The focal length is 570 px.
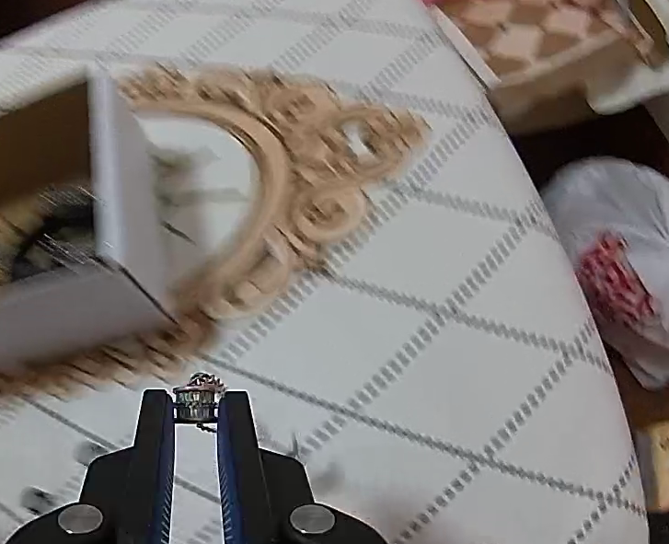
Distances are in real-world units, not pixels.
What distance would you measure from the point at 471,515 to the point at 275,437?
3.62 inches

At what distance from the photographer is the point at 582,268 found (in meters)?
0.580

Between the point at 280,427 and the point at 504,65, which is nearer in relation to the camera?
the point at 280,427

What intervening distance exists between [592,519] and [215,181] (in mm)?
252

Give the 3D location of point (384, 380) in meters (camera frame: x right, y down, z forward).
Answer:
(0.023, 0.047, 0.246)

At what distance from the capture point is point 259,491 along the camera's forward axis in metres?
0.083

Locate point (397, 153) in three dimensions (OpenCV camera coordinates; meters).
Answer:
(0.034, -0.062, 0.295)

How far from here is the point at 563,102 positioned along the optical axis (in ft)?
2.101

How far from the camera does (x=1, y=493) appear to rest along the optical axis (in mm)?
233

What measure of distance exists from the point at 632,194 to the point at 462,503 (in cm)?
53.3

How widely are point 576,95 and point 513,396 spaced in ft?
1.658

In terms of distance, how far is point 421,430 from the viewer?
0.772 feet

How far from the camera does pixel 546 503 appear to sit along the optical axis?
0.708 ft

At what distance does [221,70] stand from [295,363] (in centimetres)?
19.4

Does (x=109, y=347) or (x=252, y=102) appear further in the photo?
(x=252, y=102)

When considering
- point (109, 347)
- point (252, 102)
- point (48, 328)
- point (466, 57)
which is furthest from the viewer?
point (466, 57)

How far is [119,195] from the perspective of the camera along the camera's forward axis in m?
0.223

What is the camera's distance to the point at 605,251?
555 mm

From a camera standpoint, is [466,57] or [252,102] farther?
[466,57]

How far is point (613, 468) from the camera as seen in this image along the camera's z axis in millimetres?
218

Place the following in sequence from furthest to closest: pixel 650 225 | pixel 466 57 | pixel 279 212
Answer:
pixel 466 57 → pixel 650 225 → pixel 279 212

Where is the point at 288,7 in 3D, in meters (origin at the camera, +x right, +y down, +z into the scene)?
(-0.024, -0.178, 0.356)

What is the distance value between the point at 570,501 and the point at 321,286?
0.499 ft
